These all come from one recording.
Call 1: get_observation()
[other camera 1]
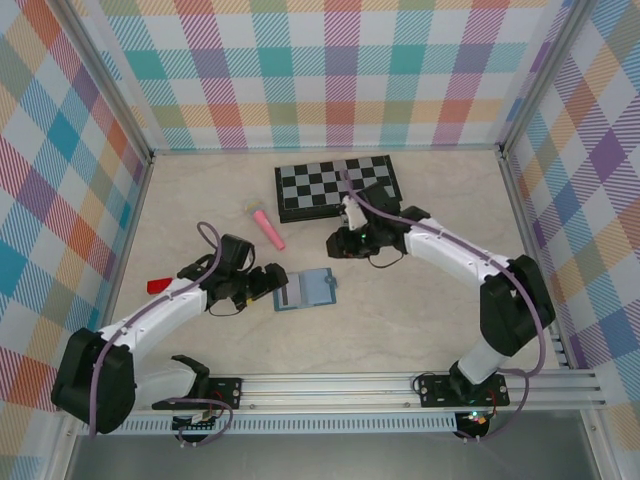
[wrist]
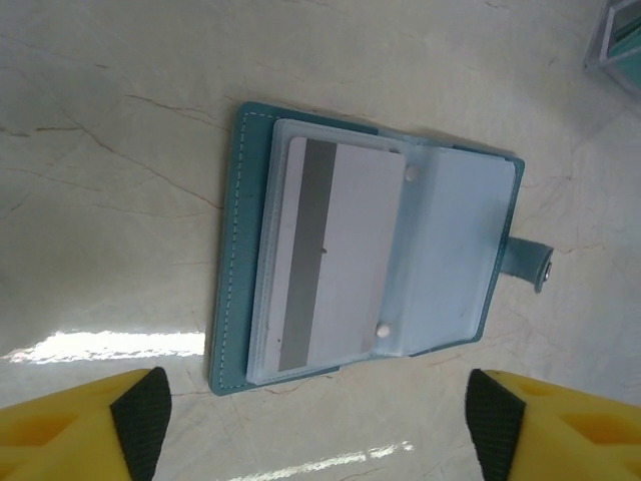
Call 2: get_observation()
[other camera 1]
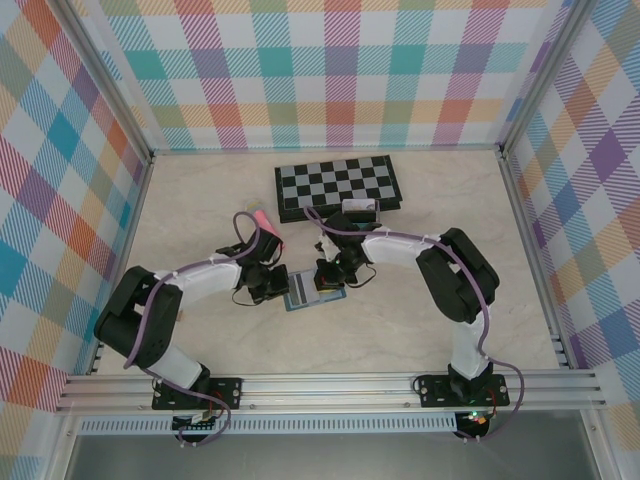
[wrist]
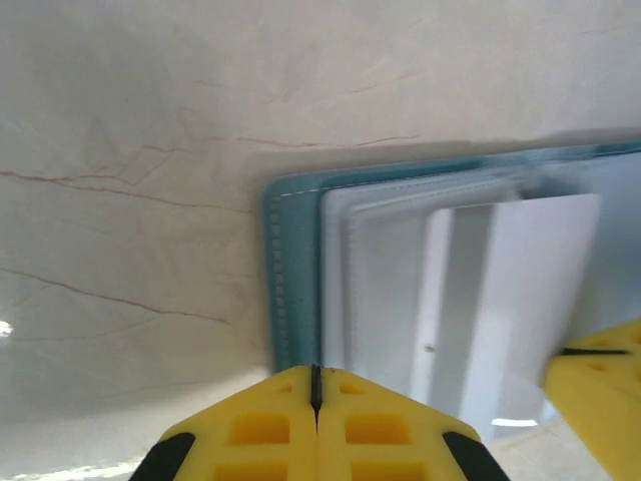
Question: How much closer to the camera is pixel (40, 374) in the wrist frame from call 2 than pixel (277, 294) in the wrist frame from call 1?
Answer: 5.9 centimetres

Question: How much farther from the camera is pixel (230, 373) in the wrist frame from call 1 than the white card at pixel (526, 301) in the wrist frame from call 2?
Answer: 2.5 centimetres

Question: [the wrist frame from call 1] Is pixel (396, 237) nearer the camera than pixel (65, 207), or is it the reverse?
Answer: Pixel (65, 207)

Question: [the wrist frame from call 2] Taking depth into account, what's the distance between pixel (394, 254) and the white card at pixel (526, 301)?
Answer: 5.0 centimetres

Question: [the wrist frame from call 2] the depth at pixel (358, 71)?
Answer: 8.4 centimetres

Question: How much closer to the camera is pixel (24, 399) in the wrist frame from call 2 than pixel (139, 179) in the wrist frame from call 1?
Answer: 3.6 centimetres

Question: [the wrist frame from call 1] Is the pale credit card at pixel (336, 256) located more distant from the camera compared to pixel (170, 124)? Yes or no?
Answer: Yes

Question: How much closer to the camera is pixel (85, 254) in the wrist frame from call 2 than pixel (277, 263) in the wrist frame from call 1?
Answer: 6.1 centimetres

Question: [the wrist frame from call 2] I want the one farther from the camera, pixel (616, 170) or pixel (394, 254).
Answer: Pixel (616, 170)

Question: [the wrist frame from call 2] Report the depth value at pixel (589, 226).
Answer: 12.1 centimetres

